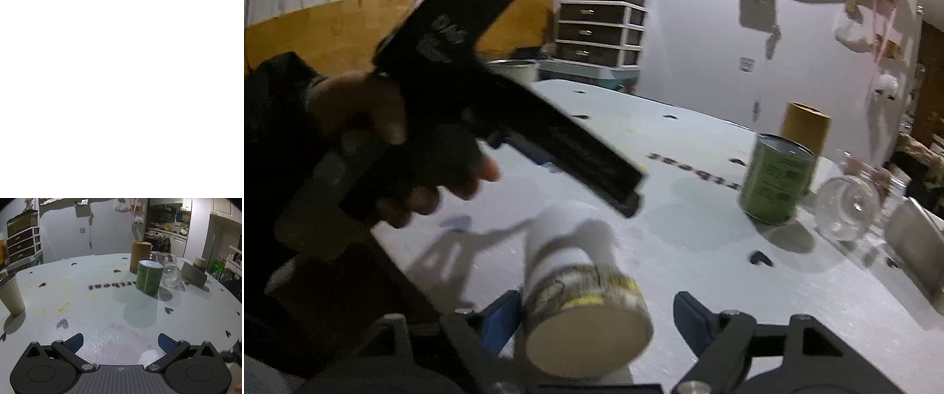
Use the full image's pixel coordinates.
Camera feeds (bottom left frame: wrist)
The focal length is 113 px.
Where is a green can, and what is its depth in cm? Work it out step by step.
Pixel: (149, 279)
Endpoints: (137, 274), (161, 280)
Span in pixels = √((161 - 137)² + (280 - 274)²) = 25 px
True span ≈ 6.7 cm
Distance = focal length · true span / span in pixels = 113 · 6.7 / 25 = 30.3 cm
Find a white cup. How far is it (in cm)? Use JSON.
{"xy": [149, 357], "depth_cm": 17.5}
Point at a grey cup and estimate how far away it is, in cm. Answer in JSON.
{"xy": [193, 275], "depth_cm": 36.8}
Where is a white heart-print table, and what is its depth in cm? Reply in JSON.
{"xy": [98, 303], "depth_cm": 27.1}
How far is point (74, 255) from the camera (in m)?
1.037
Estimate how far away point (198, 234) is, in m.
1.201
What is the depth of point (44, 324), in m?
0.210
